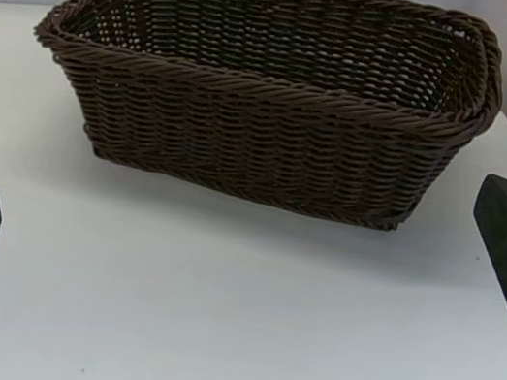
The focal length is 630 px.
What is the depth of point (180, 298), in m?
0.36
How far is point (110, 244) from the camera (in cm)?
39.1
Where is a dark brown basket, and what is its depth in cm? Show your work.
Location: (296, 93)
Opposite edges: (52, 50), (483, 131)
Size in the image = √((483 − 52)² + (131 − 50)²) = 439 px
True size ≈ 25.3 cm
Depth = focal length × true size / size in the image = 630 × 25.3 / 439 = 36.3 cm
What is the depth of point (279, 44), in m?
0.52
